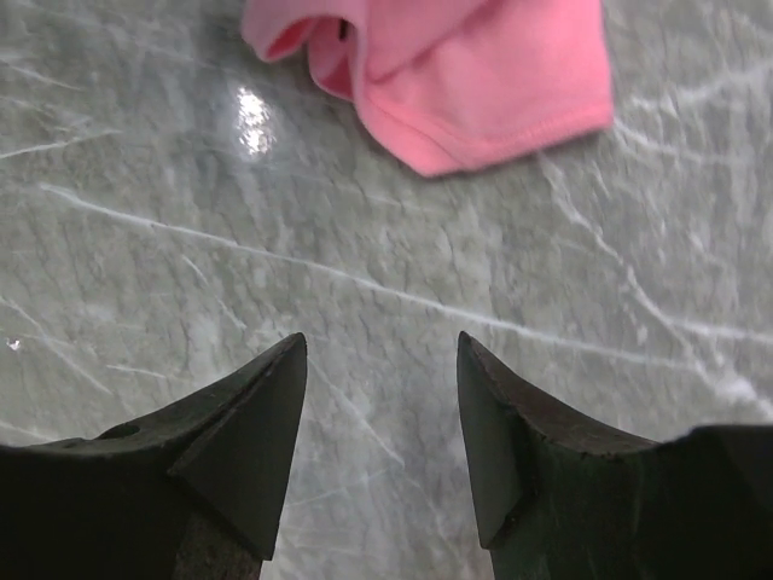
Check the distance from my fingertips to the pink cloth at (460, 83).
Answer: 11.9 centimetres
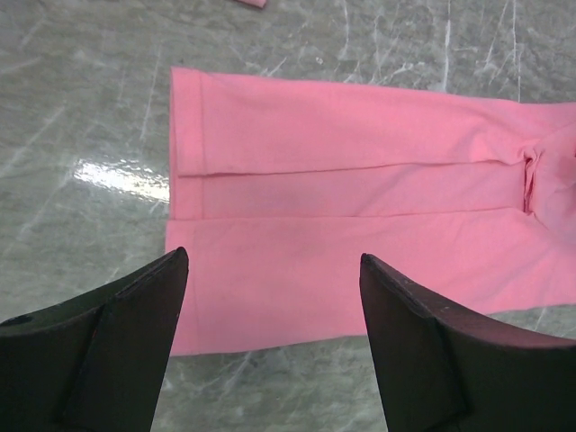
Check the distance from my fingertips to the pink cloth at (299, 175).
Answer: 18.1 centimetres
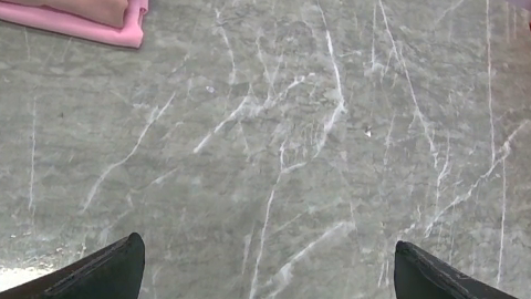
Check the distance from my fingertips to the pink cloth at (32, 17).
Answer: 30.4 centimetres
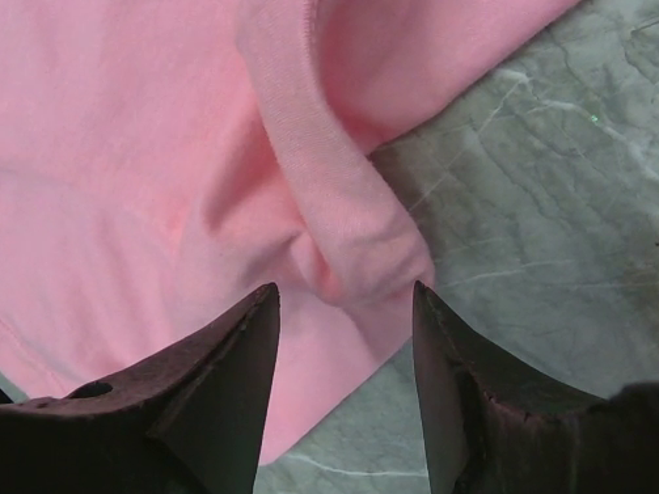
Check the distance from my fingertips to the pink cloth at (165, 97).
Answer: 8.4 centimetres
